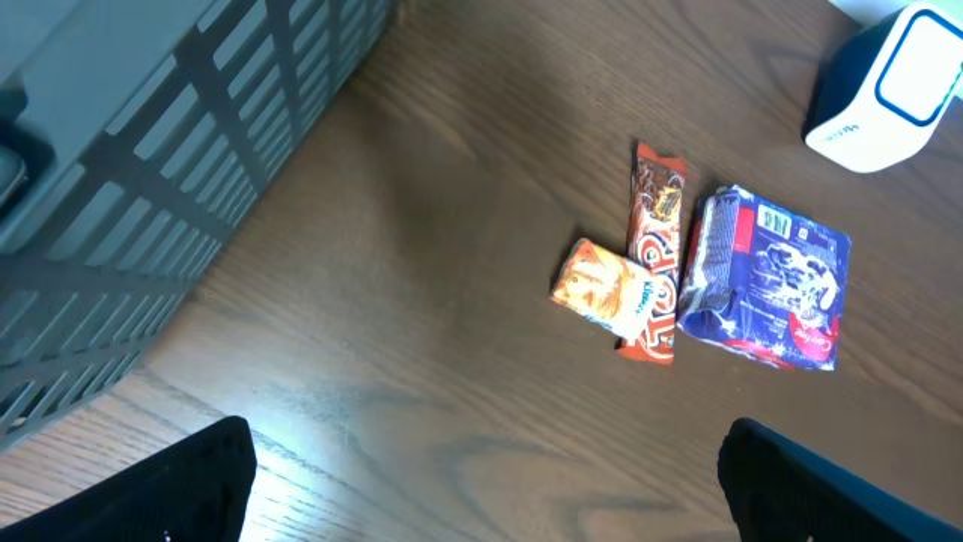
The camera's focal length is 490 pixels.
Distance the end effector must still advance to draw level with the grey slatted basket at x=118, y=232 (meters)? 0.090 m.
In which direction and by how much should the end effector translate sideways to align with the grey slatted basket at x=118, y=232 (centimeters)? 13.0 cm to the left.
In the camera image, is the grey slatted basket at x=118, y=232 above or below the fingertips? Above.
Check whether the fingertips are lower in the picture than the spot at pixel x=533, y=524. No.
